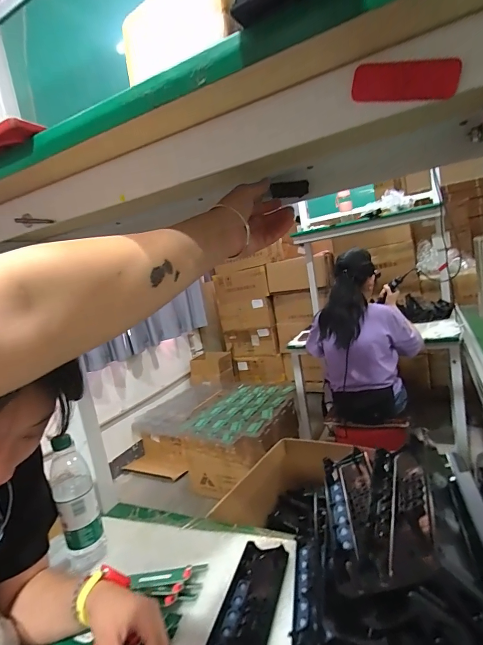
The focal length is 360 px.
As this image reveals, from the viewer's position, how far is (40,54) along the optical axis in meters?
0.725

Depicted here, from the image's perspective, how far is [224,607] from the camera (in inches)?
19.00

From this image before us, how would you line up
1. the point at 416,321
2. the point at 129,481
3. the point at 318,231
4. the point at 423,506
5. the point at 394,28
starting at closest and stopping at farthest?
1. the point at 394,28
2. the point at 423,506
3. the point at 416,321
4. the point at 318,231
5. the point at 129,481

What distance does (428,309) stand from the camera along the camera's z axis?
190.2 centimetres

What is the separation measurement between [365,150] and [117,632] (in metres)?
0.601

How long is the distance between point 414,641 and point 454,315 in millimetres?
1785

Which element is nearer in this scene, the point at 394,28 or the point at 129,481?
the point at 394,28

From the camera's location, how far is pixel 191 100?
0.246 m

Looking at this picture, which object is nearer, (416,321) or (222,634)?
(222,634)

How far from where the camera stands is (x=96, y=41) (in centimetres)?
72.8

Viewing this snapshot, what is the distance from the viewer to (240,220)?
0.383m

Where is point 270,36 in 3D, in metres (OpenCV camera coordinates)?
(0.017, -0.164, 0.206)

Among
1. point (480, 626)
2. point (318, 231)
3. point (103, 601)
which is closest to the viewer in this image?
point (480, 626)

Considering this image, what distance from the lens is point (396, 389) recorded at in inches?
59.73

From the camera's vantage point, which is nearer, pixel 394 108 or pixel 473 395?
pixel 394 108

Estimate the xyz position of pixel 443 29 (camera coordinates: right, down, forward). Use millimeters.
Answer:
(119, -172, 211)

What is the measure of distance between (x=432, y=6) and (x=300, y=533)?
65.7cm

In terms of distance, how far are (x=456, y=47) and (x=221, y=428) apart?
1760mm

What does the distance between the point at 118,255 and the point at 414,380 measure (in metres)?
2.656

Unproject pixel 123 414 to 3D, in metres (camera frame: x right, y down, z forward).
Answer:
(-0.846, 0.659, 2.568)

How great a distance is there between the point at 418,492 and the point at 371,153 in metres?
0.386

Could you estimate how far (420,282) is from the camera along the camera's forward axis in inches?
104.17

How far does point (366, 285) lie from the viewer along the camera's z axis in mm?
1545
